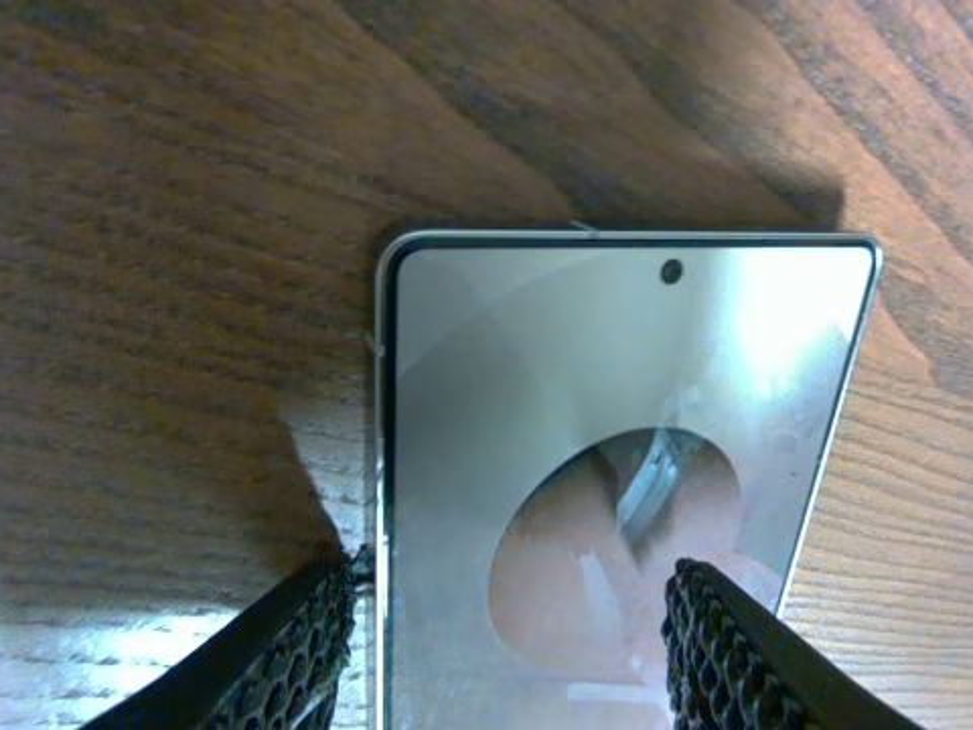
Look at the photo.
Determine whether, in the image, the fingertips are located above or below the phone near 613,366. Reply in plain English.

In the image, the fingertips are below the phone near 613,366.

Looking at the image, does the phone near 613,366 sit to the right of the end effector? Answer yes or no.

Yes

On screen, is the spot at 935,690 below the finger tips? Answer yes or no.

Yes.

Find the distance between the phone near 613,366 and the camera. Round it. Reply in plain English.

From the viewpoint of this photo, the phone near 613,366 is 10 cm away.

